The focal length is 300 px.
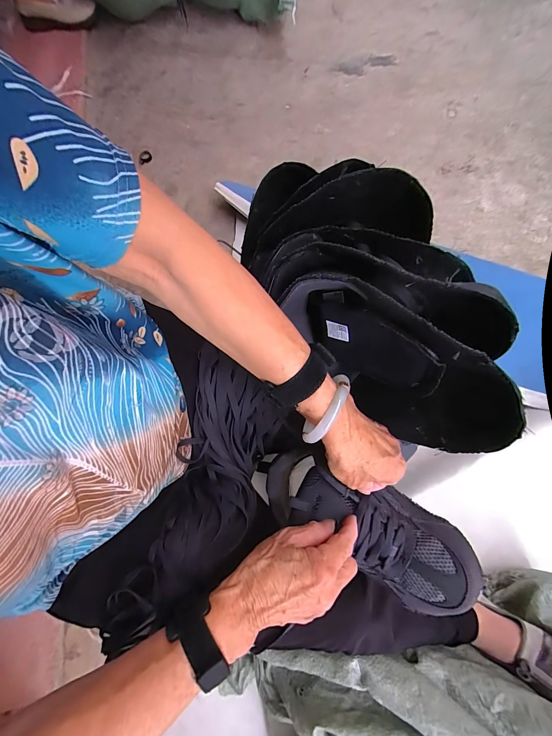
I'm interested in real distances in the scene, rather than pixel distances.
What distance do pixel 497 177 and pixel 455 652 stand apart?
1134 millimetres

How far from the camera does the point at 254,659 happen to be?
0.55 meters

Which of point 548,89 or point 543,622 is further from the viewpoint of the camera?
point 548,89

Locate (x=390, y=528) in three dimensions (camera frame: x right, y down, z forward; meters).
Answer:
(0.123, 0.173, 0.322)

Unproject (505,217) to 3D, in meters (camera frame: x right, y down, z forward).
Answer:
(0.635, -0.416, 0.824)

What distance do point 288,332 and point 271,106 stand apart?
3.353ft

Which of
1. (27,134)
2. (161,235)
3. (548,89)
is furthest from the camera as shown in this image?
(548,89)

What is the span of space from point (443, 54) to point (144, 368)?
1.30 metres

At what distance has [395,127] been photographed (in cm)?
89.7

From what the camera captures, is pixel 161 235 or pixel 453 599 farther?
pixel 453 599

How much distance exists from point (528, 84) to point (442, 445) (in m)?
1.28

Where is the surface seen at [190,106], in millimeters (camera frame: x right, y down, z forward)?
(-261, -794, 906)

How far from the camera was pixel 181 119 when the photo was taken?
930mm

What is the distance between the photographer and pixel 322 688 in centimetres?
46.7

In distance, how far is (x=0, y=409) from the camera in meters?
0.18

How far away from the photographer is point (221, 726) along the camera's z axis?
58.0 centimetres

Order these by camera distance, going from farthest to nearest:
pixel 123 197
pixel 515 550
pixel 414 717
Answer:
pixel 515 550, pixel 414 717, pixel 123 197

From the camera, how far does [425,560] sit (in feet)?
1.01

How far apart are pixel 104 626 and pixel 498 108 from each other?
4.803 ft

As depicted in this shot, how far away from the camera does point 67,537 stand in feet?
0.88

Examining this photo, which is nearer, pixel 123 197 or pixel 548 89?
pixel 123 197

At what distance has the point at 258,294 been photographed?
21.7 cm

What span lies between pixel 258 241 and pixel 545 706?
2.493 ft
